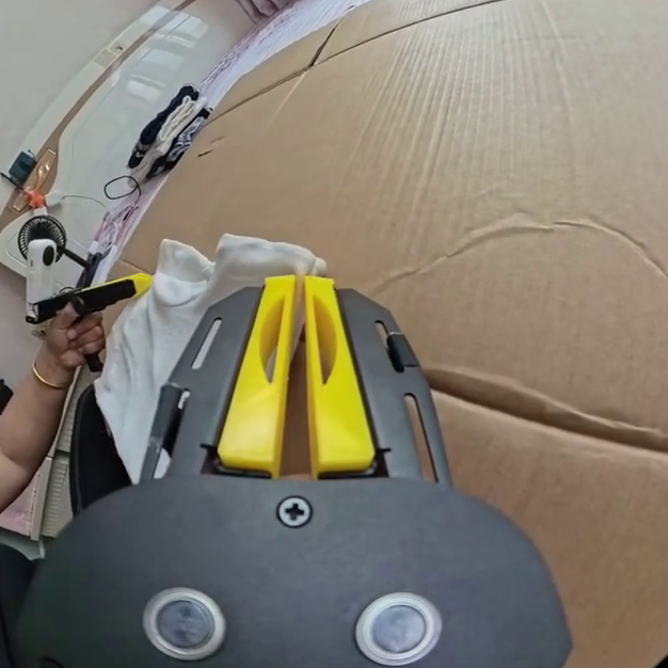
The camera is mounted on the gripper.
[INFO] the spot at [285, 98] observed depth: 0.487 m
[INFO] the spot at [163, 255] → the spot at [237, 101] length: 0.627 m
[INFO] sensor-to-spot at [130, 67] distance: 0.967 m
